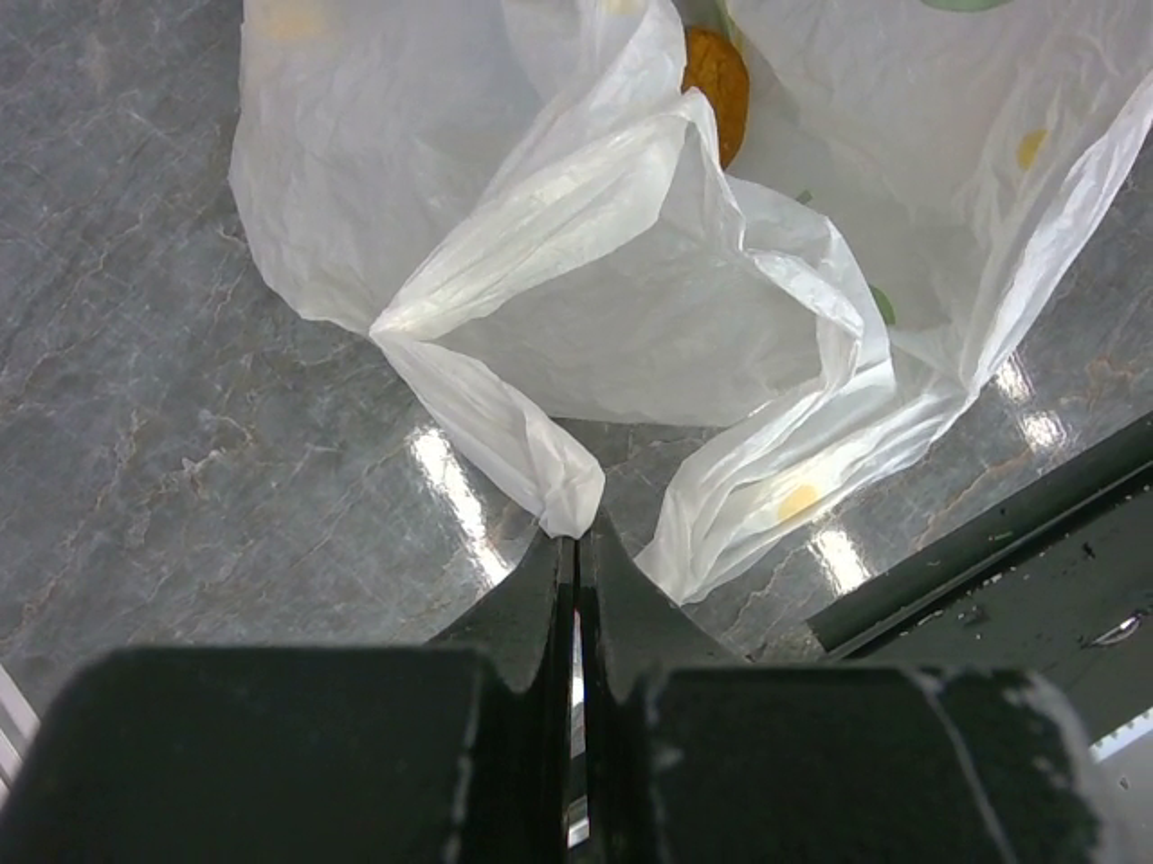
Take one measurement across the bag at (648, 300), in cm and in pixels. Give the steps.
Physical span ≈ 30.7 cm
Endpoints: (285, 300), (1045, 300)
Apparent span = 1045 - 285 = 760 px
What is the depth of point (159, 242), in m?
0.330
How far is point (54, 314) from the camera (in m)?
0.327
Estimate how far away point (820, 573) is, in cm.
37.5
